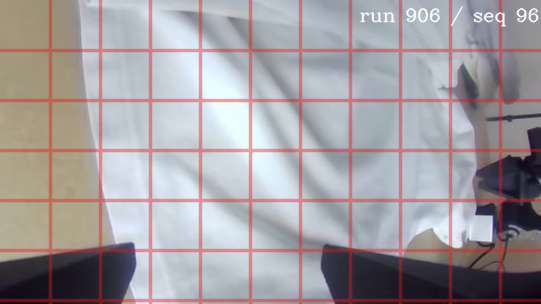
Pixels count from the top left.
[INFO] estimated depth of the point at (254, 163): 218 mm
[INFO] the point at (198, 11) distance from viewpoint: 200 mm
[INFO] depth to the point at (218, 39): 208 mm
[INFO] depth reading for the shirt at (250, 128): 218 mm
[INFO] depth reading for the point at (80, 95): 148 mm
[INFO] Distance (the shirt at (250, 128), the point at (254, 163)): 23 mm
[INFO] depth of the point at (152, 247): 168 mm
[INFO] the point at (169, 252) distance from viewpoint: 174 mm
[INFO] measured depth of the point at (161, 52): 180 mm
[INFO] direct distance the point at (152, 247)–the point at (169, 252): 11 mm
